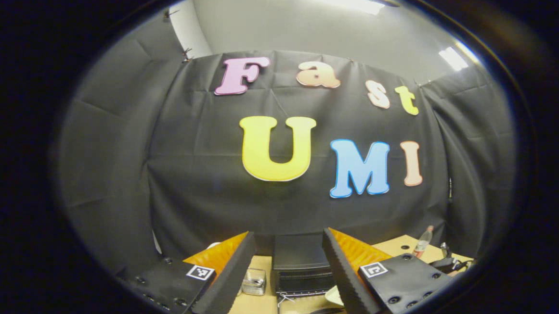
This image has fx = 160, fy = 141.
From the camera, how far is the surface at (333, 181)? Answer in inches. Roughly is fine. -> 27 in
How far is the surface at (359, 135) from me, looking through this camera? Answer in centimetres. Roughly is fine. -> 73 cm
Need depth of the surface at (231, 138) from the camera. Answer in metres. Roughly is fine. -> 0.70 m
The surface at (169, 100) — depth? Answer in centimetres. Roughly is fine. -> 68 cm
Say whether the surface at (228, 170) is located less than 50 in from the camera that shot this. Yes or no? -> yes
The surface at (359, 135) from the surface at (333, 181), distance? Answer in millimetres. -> 313 mm
